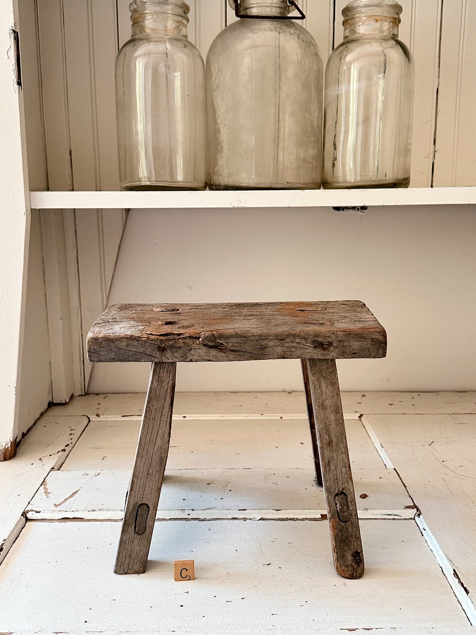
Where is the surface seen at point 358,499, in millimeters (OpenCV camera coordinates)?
(179, 270, 845)

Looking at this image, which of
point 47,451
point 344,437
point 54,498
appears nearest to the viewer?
point 344,437

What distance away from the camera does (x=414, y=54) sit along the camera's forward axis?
1.11 m

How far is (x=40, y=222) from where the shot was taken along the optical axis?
1140 mm

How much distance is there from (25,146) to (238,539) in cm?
68

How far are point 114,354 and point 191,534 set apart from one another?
287 millimetres

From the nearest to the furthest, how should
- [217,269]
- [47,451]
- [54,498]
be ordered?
[54,498] → [47,451] → [217,269]

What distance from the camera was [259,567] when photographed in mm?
699

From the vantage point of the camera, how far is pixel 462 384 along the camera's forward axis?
128 cm

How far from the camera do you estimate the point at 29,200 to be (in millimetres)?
914

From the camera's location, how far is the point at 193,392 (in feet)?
4.23

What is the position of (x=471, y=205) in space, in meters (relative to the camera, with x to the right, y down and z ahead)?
(0.50, -0.24, 1.20)

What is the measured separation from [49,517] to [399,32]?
3.51 ft

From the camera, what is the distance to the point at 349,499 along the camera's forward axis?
0.68m

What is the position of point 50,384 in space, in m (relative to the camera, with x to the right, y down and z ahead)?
(-0.40, 0.14, 1.22)

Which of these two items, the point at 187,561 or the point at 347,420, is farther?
the point at 347,420

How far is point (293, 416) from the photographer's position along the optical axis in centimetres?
115

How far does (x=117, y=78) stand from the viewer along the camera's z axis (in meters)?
1.00

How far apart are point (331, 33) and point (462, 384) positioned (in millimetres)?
803

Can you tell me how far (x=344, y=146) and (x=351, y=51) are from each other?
159 millimetres

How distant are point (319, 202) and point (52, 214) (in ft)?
1.83

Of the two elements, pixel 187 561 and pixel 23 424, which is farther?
pixel 23 424

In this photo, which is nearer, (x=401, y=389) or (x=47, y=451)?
(x=47, y=451)
